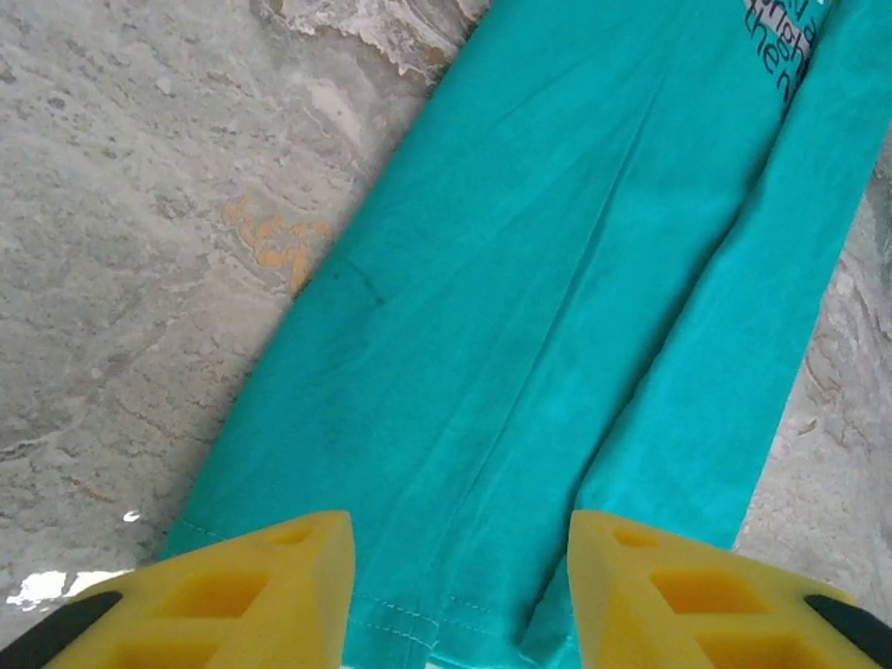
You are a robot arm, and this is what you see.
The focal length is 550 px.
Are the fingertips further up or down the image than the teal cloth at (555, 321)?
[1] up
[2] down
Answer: [2]
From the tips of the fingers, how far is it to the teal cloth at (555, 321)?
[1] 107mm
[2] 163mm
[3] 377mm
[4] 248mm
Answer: [1]
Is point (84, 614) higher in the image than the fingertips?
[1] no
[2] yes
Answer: [1]
